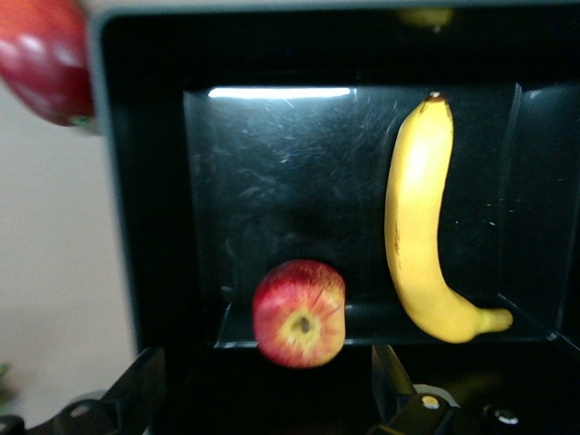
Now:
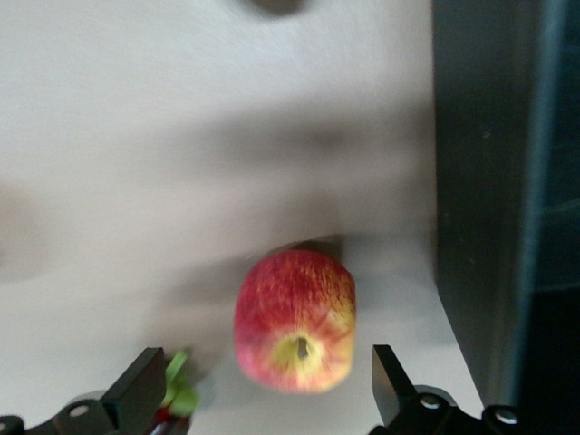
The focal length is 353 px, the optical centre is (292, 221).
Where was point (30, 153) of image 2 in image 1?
out of view
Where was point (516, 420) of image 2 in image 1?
on the gripper
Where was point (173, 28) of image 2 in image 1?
[24, 131]
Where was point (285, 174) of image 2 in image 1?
[92, 233]
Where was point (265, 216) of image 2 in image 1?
[77, 261]
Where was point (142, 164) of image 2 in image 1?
out of view
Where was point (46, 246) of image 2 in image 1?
out of view
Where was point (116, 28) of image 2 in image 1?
out of view
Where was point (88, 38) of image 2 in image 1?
out of view
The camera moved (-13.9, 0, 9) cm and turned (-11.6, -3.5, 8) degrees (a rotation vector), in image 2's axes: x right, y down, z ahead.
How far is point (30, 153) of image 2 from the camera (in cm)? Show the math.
In image 1: out of view, so can't triangulate
Depth ≈ 19.1 cm
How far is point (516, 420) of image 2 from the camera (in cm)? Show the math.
In image 1: it moves with the camera, so can't triangulate
Depth ≈ 9.3 cm
